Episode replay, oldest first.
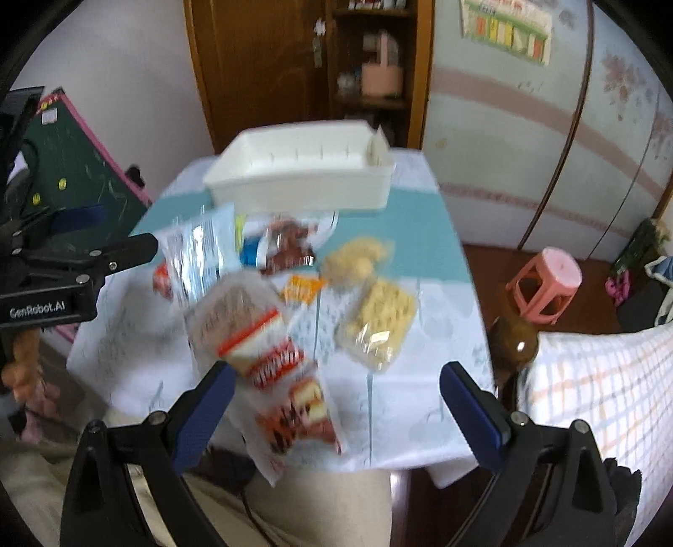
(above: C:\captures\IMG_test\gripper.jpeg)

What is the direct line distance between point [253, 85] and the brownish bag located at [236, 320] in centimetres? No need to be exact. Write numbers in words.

One hundred sixty-five centimetres

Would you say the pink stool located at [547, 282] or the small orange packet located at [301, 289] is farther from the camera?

The pink stool

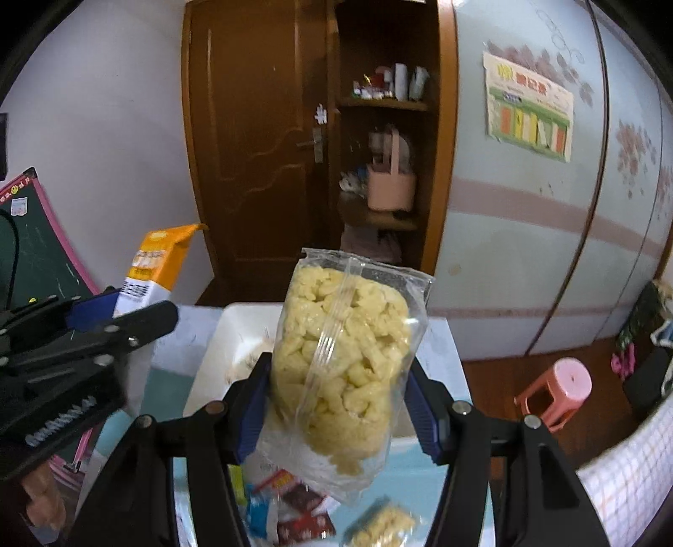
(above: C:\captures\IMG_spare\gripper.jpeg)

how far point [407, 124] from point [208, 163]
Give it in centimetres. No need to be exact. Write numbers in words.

One hundred fourteen centimetres

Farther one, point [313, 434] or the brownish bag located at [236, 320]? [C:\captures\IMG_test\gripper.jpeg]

The brownish bag located at [236, 320]

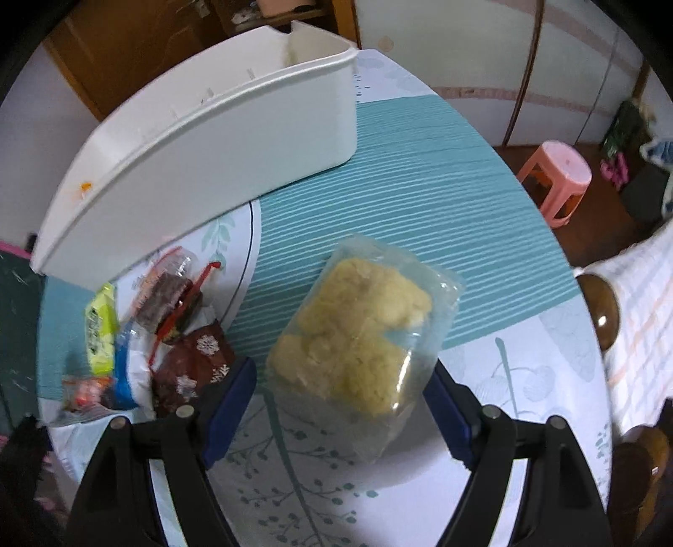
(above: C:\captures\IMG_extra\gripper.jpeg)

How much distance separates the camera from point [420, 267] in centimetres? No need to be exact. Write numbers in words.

Eleven centimetres

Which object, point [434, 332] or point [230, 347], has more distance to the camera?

Point [230, 347]

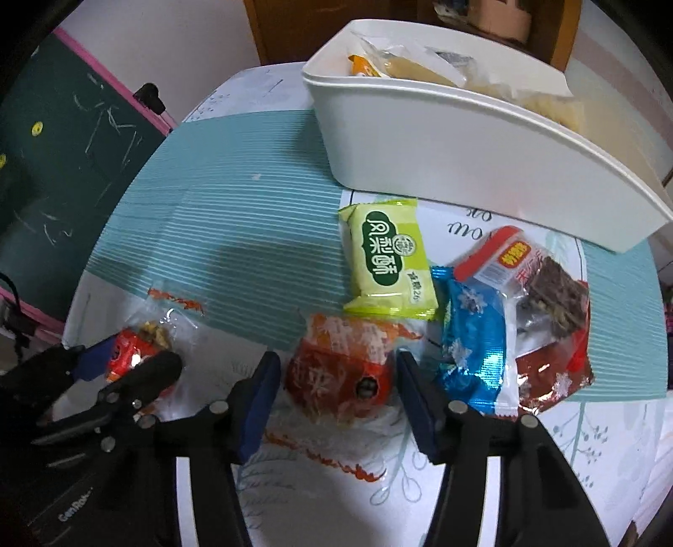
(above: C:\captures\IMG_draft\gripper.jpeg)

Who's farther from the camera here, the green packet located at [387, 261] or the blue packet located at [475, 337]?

The green packet

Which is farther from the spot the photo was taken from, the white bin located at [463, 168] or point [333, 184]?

Point [333, 184]

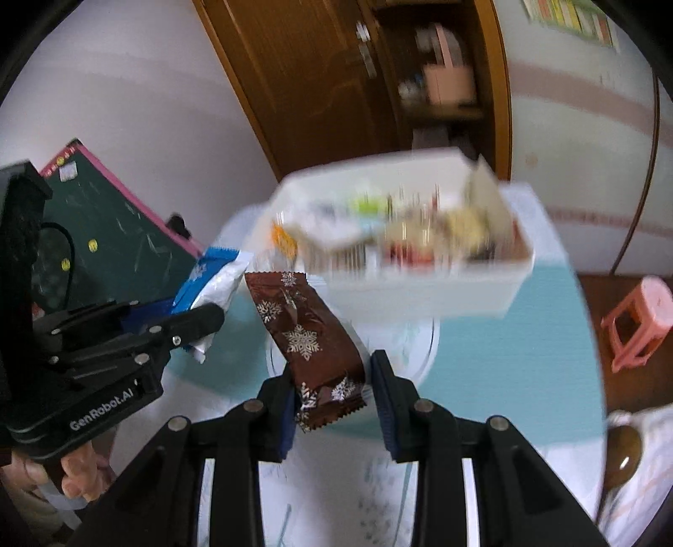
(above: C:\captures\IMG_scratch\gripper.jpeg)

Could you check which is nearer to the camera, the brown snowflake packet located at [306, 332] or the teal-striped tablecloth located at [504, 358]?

The brown snowflake packet

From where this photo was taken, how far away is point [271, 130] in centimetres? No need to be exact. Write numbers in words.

One hundred thirty-six centimetres

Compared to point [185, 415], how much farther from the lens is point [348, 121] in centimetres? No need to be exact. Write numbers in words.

Ninety-five centimetres

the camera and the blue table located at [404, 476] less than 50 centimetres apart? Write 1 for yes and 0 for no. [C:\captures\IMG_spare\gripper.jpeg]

1

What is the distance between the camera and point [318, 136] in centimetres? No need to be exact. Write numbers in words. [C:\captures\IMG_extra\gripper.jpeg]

Fourteen centimetres

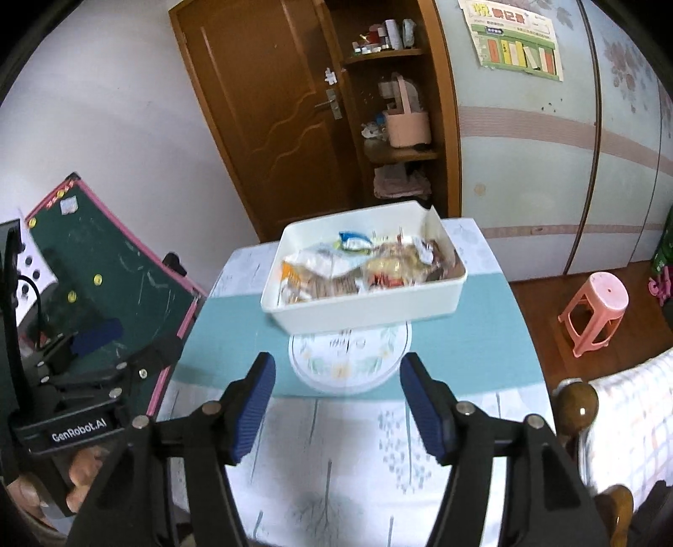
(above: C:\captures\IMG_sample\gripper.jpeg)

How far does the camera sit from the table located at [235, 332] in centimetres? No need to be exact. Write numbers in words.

Forty-eight centimetres

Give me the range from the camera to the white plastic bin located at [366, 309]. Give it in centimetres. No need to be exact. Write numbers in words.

Thirty-seven centimetres

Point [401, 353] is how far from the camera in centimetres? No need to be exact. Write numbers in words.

Thirty-seven centimetres

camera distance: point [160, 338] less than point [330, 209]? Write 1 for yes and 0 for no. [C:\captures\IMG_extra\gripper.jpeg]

1

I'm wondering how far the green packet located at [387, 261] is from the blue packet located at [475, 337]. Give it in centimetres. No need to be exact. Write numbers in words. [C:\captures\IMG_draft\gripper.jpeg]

Six centimetres

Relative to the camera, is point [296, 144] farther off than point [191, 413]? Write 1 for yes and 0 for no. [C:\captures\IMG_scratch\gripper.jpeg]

1

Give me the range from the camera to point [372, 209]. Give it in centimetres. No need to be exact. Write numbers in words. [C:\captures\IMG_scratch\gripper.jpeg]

Thirty-nine centimetres

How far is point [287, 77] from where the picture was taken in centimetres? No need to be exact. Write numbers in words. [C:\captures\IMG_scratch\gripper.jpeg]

One hundred six centimetres

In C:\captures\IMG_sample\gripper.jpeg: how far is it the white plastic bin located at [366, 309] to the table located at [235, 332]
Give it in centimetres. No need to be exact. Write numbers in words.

Twenty-seven centimetres

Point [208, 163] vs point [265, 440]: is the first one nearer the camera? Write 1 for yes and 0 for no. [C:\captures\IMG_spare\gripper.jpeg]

0

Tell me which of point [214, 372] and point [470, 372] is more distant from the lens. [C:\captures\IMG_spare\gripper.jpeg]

Point [470, 372]

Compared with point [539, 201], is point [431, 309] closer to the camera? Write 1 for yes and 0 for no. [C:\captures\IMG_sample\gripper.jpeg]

1

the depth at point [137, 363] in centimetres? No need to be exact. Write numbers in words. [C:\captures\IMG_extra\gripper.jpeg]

Twelve centimetres

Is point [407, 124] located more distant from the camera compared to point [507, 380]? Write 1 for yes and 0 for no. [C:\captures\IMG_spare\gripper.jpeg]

0

